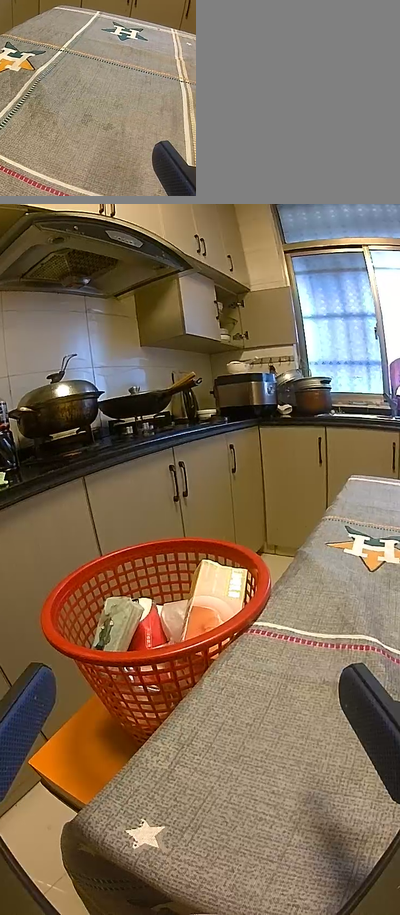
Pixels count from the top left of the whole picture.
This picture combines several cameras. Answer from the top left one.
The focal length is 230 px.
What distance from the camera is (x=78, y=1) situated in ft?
5.038

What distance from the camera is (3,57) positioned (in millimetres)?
325

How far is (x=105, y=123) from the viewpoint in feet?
0.805

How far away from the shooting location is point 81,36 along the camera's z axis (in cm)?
43.1

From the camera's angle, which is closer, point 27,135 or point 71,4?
point 27,135

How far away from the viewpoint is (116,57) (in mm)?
381

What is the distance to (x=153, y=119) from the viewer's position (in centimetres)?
26.3

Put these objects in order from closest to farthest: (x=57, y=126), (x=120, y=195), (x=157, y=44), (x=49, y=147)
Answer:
1. (x=120, y=195)
2. (x=49, y=147)
3. (x=57, y=126)
4. (x=157, y=44)

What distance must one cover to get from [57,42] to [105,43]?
0.307 ft

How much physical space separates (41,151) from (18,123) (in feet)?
0.145

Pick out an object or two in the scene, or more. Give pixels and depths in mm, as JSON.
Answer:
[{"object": "grey tablecloth", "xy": [101, 102], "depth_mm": 275}]

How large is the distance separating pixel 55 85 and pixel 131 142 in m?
0.123

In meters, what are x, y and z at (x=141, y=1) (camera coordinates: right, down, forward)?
(0.316, -0.648, 1.425)

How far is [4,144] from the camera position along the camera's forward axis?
19.6cm

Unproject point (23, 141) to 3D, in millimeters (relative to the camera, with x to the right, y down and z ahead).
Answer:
(-70, 42, 205)

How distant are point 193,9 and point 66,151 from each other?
4.860 ft

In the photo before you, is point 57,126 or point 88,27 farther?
point 88,27

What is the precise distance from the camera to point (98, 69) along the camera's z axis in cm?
33.9
